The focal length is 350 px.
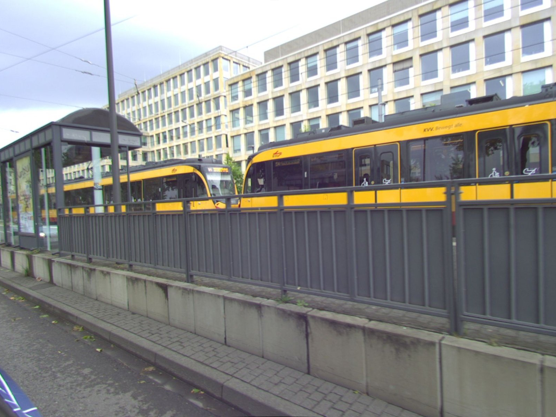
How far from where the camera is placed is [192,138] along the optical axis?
2972 inches

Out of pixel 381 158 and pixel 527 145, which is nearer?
pixel 527 145

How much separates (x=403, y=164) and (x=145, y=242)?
8034 mm

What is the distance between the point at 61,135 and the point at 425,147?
412 inches

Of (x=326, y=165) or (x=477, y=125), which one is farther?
(x=326, y=165)

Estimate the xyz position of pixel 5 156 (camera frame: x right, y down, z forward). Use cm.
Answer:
(-702, -130, 891)

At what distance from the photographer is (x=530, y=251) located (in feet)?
6.35

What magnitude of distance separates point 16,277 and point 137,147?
3.78 metres

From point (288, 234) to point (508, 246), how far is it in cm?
161

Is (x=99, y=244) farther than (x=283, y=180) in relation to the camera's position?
No

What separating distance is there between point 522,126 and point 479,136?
0.91m

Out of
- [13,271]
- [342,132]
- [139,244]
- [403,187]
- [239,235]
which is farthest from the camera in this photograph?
[342,132]

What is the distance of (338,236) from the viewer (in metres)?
2.69

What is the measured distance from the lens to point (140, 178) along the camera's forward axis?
19.9 m

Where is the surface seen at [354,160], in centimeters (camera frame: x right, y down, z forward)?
(249, -150, 1121)

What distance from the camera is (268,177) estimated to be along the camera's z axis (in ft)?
44.7

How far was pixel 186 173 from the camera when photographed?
17.2 m

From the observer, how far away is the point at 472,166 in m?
9.01

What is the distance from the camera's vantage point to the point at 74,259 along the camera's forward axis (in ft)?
20.2

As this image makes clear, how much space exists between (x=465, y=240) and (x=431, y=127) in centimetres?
857

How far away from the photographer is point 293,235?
296 cm

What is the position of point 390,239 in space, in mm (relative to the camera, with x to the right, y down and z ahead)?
(785, 210, 2430)

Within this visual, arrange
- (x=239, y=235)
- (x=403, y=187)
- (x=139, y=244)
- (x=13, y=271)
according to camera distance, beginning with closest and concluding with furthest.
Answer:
1. (x=239, y=235)
2. (x=139, y=244)
3. (x=13, y=271)
4. (x=403, y=187)
